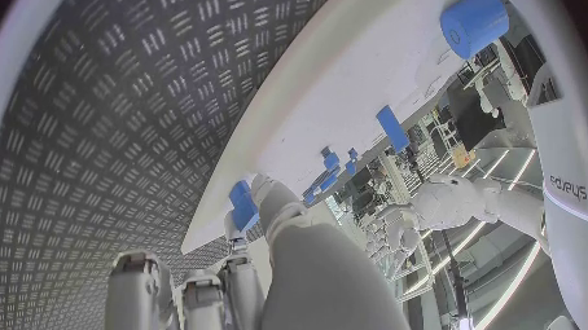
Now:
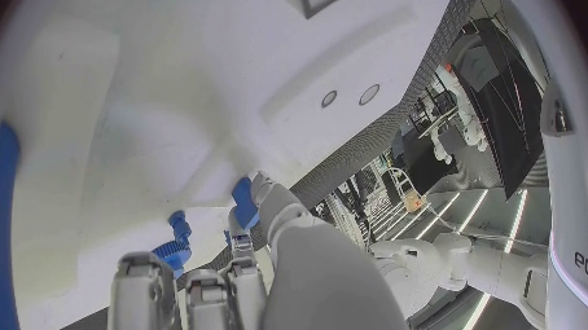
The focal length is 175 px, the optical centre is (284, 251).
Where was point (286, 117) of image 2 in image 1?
[399, 108]
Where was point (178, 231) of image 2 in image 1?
[351, 154]
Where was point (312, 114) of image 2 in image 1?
[406, 106]
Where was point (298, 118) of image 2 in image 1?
[402, 108]
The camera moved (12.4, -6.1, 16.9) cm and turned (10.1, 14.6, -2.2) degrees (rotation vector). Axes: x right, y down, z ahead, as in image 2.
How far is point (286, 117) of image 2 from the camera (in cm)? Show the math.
Match in image 1: (399, 108)
Lens distortion: too large to triangulate
Depth ~ 10.1 cm
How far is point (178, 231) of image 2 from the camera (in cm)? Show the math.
Match in image 1: (351, 154)
Lens distortion: too large to triangulate
Depth ~ 11.9 cm
